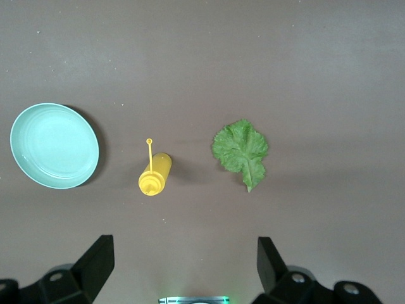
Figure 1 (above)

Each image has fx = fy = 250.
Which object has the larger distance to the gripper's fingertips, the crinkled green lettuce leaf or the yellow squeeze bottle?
crinkled green lettuce leaf
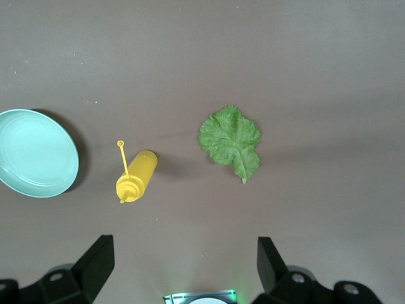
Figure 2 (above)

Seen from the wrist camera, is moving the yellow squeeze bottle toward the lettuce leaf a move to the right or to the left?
right
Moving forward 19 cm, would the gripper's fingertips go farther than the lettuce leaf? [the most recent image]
No
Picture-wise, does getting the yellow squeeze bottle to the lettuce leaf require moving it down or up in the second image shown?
up
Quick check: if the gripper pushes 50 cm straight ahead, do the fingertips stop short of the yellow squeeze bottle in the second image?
No
